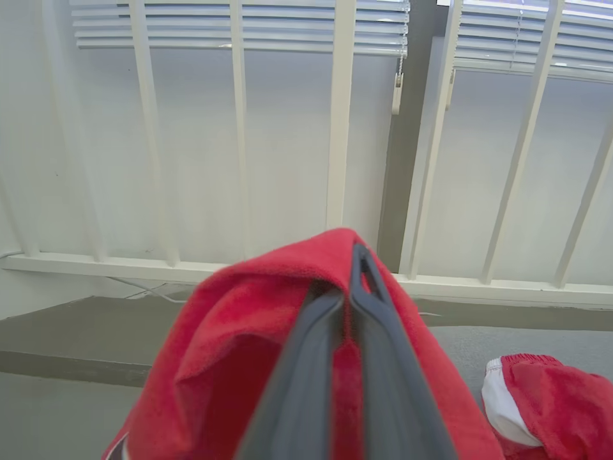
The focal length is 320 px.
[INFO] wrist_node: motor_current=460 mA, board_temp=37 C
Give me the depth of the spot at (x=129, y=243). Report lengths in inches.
43.3

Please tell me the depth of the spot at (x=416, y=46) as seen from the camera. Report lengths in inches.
28.0

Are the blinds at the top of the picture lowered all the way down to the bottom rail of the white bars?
No, the blinds only hang across the top part of the view.

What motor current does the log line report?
The log line reports a motor current of 460 mA.

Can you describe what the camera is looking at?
A dark gripper is in front of a large piece of red fabric that rises up around its tips, and a smaller bundle of red and white cloth lies on a grey surface to the right. Behind them are white upright bars, with white panels and raised window blinds beyond.

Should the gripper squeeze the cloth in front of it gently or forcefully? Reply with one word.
Gently

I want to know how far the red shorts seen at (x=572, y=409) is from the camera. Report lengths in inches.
8.9

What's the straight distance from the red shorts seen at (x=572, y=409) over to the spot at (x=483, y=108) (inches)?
28.9

